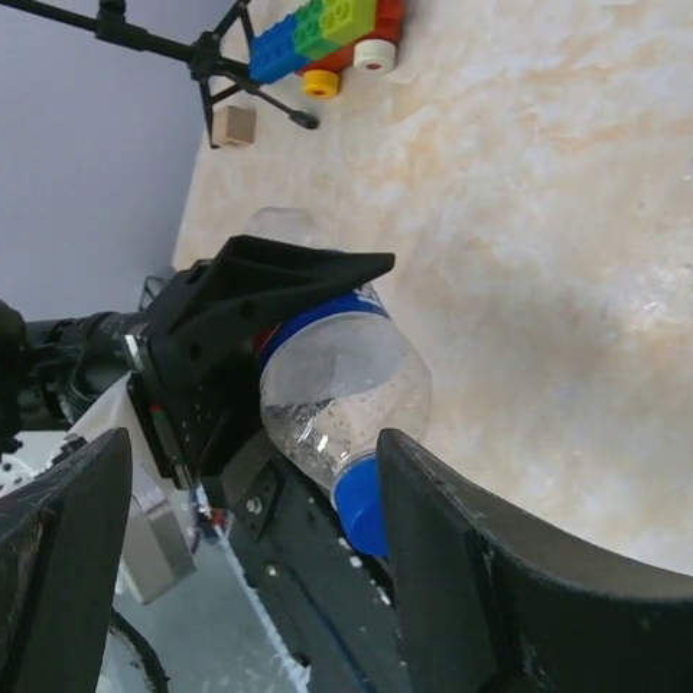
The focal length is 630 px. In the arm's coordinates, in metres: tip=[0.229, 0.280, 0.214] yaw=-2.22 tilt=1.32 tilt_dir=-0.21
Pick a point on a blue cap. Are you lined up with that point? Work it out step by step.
Blue cap: pixel (358, 498)
Spot straight below the gripper: (684, 453)
Offset right in the picture ~ -0.024 m
Offset up in the picture ~ -0.016 m
Picture right, in the arm's axes = (cos(yaw), sin(yaw)) = (cos(-2.22), sin(-2.22)) = (-0.605, -0.797)
Picture up, in the arm's axes = (-sin(yaw), cos(yaw)) = (0.797, -0.605)
Move = offset right * picture right + offset up * picture up = -0.024 * (-0.605, -0.797) + (-0.016) * (0.797, -0.605) = (0.002, 0.029) m
Goal = tip + move = (0.229, 0.280) + (0.002, 0.029) = (0.231, 0.309) m
Length of the move = sqrt(0.002**2 + 0.029**2) = 0.029 m
Lined up (within 0.02 m)? 0.029 >= 0.02, so no
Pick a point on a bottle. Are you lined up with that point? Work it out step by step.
Bottle: pixel (345, 381)
Spot straight below the gripper: (684, 453)
Offset right in the picture ~ -0.050 m
Offset up in the picture ~ 0.025 m
Picture right, in the arm's axes = (cos(yaw), sin(yaw)) = (cos(-2.22), sin(-2.22)) = (-0.605, -0.797)
Picture up, in the arm's axes = (-sin(yaw), cos(yaw)) = (0.797, -0.605)
Move = offset right * picture right + offset up * picture up = -0.050 * (-0.605, -0.797) + 0.025 * (0.797, -0.605) = (0.050, 0.025) m
Goal = tip + move = (0.229, 0.280) + (0.050, 0.025) = (0.279, 0.305) m
Length of the move = sqrt(0.050**2 + 0.025**2) = 0.056 m
Lined up (within 0.02 m)? 0.056 >= 0.02, so no
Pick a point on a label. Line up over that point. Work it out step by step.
Label: pixel (358, 302)
Spot straight below the gripper: (684, 453)
Offset right in the picture ~ -0.073 m
Offset up in the picture ~ 0.064 m
Picture right, in the arm's axes = (cos(yaw), sin(yaw)) = (cos(-2.22), sin(-2.22)) = (-0.605, -0.797)
Picture up, in the arm's axes = (-sin(yaw), cos(yaw)) = (0.797, -0.605)
Move = offset right * picture right + offset up * picture up = -0.073 * (-0.605, -0.797) + 0.064 * (0.797, -0.605) = (0.095, 0.019) m
Goal = tip + move = (0.229, 0.280) + (0.095, 0.019) = (0.324, 0.299) m
Length of the move = sqrt(0.095**2 + 0.019**2) = 0.097 m
Lined up before the move (within 0.02 m)? 0.097 >= 0.02, so no
